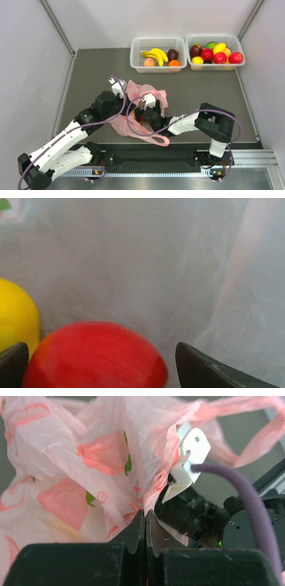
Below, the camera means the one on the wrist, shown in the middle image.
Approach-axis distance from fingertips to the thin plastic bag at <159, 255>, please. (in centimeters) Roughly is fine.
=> 9
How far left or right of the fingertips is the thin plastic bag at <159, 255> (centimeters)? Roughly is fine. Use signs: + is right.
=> 5
